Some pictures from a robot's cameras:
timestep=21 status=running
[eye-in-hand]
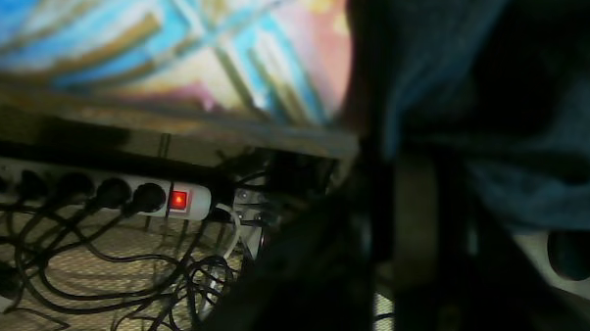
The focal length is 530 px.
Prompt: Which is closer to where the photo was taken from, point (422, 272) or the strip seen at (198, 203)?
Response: Point (422, 272).

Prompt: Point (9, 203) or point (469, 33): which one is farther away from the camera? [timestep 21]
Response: Point (9, 203).

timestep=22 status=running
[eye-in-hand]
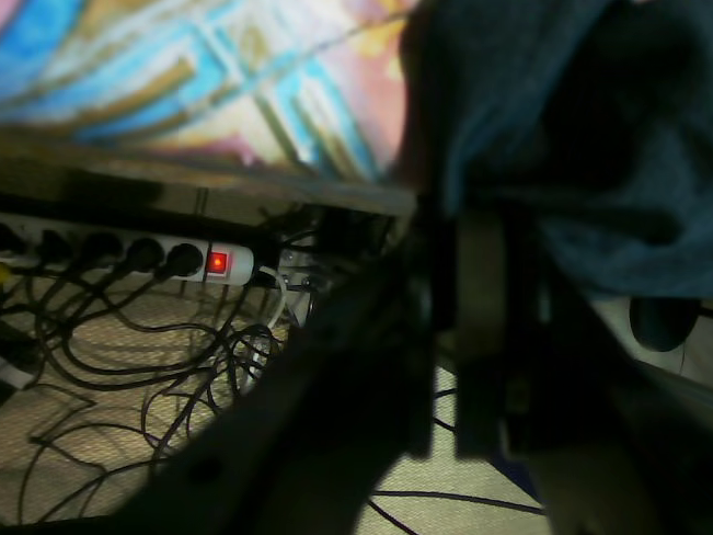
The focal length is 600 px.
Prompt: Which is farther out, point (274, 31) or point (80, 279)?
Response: Point (80, 279).

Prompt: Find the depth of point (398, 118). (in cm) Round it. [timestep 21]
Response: 10 cm.

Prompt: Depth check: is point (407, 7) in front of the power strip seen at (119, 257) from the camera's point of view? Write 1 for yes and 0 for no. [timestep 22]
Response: 1

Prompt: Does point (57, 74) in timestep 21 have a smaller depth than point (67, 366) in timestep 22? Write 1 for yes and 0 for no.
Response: 1

